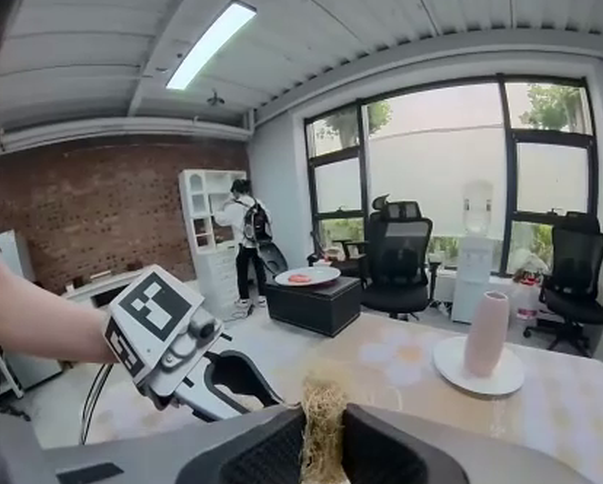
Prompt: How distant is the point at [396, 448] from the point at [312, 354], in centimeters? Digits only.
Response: 35

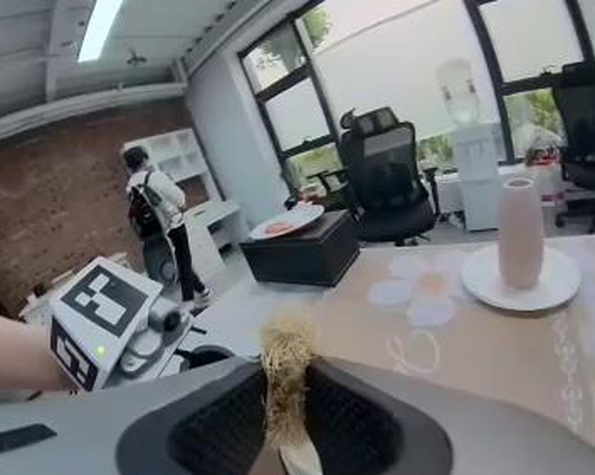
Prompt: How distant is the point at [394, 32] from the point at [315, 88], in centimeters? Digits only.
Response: 98

